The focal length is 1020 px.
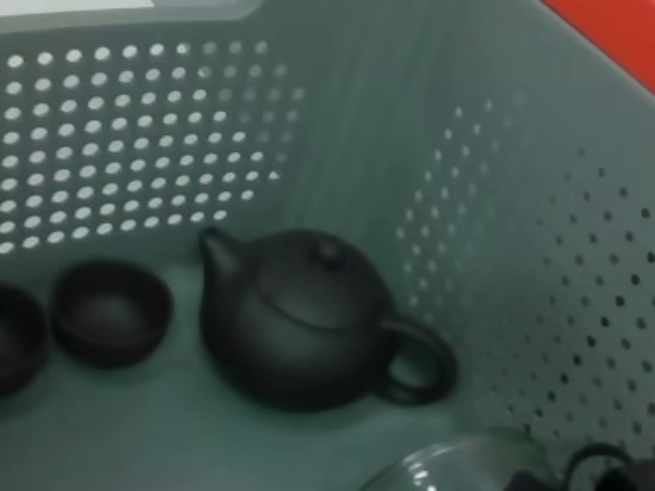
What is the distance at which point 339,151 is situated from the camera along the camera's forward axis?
42.5 centimetres

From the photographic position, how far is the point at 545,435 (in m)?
0.394

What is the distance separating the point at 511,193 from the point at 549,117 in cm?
3.5

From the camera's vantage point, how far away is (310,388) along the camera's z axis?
390 millimetres

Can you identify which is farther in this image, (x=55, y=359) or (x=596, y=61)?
(x=55, y=359)

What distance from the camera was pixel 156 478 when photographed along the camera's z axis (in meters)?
0.371

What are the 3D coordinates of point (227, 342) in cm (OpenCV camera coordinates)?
(-3.9, 3.8, 39.5)

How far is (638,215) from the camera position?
33.9cm

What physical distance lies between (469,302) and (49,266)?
0.169 metres

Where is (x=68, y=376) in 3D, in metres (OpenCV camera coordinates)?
(-0.100, 0.051, 0.391)

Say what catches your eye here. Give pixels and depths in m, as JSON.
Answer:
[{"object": "black teapot", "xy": [307, 317], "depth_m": 0.389}]

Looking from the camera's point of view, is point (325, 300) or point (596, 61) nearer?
point (596, 61)

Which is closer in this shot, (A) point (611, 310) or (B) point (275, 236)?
(A) point (611, 310)

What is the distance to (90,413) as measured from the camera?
382 mm

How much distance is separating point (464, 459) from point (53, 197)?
178 millimetres

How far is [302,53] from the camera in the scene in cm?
39.0

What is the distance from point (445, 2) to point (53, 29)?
14.2 cm

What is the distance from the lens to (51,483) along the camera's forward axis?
0.358 meters
